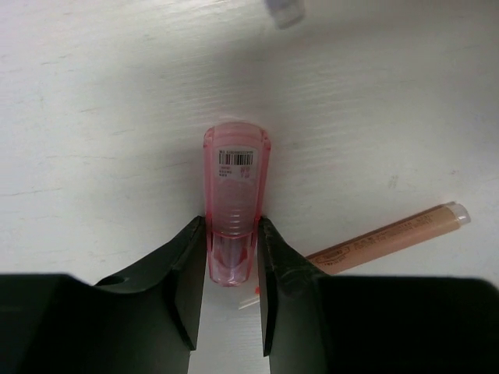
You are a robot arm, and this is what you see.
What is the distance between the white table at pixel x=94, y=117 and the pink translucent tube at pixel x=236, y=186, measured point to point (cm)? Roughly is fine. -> ~7 centimeters
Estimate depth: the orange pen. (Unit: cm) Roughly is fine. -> ~15 centimeters
